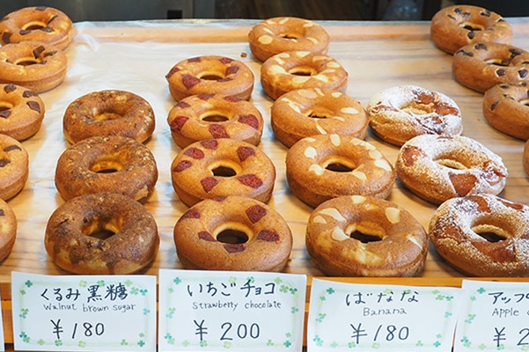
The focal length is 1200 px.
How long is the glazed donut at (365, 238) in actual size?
Approximately 83 mm.
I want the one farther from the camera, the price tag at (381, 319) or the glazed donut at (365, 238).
The glazed donut.
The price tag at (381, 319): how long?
Approximately 91 mm.
